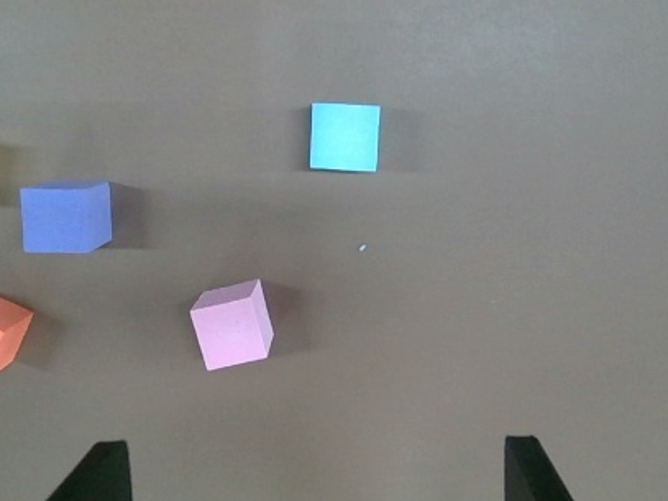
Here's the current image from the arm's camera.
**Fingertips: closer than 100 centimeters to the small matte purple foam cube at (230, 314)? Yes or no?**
yes

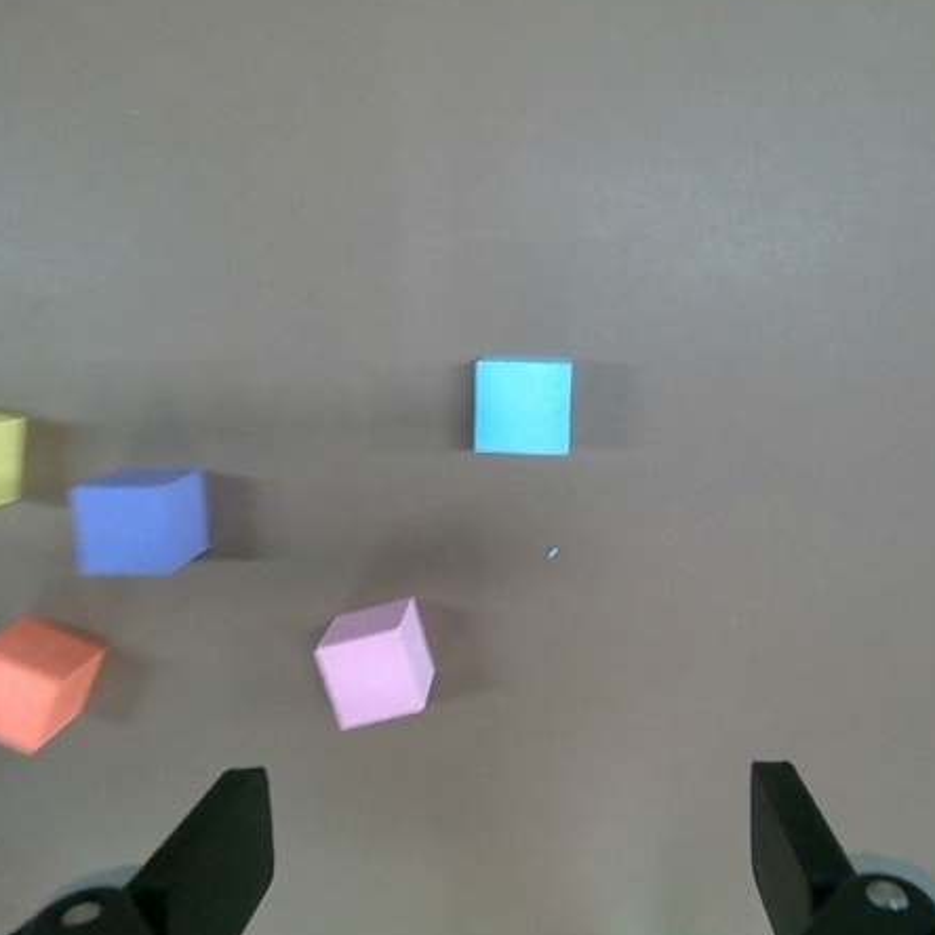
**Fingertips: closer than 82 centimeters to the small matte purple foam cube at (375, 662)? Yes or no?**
yes

